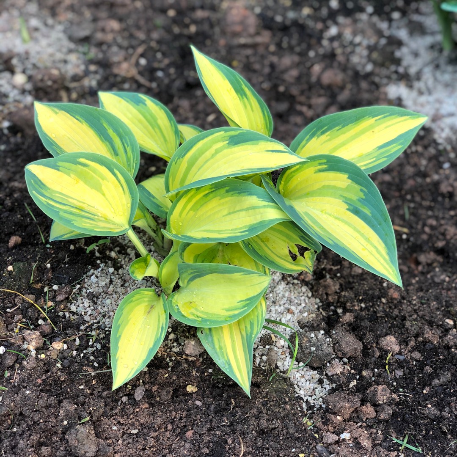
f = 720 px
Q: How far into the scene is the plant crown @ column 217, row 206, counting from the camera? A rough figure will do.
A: Depth: 0.61m.
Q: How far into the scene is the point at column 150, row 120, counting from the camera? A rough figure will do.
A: Depth: 0.69m.
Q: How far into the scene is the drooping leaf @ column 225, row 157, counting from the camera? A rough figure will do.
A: Depth: 0.60m.
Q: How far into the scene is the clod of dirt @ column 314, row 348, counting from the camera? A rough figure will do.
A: Depth: 0.67m.
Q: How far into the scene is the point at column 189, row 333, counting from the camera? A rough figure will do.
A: Depth: 0.66m.
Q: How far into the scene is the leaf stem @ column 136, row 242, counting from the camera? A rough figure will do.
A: Depth: 0.64m.
